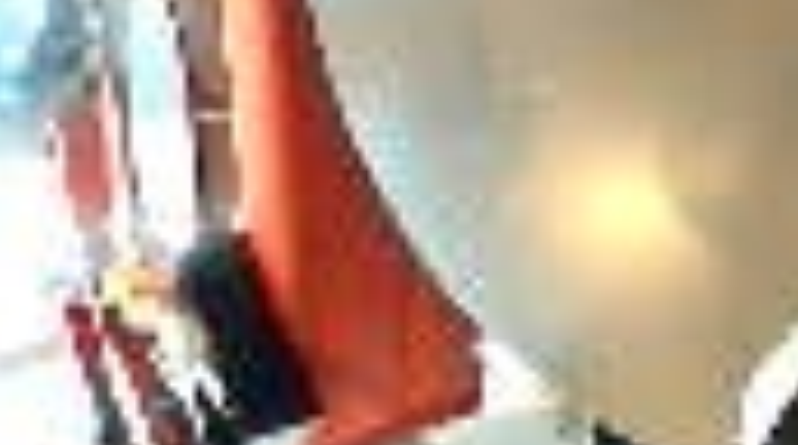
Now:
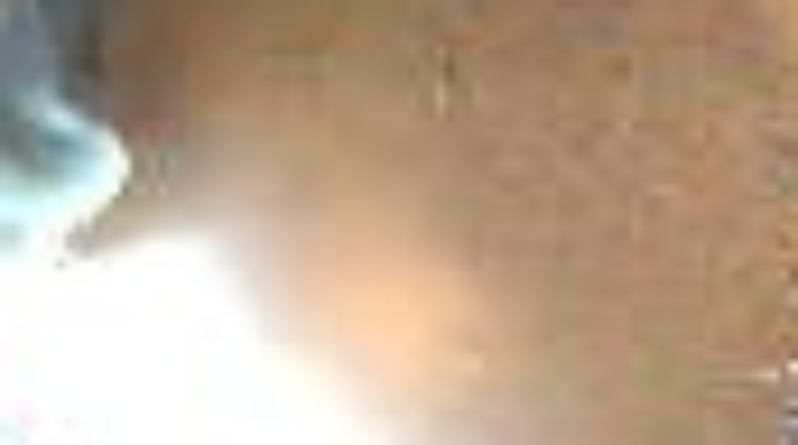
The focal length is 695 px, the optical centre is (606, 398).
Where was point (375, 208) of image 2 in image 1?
out of view
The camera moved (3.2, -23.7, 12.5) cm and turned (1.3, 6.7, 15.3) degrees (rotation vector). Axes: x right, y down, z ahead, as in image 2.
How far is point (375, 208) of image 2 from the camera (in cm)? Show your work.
Same point in image 1: out of view, so can't triangulate
Depth by eye ≈ 11.1 cm
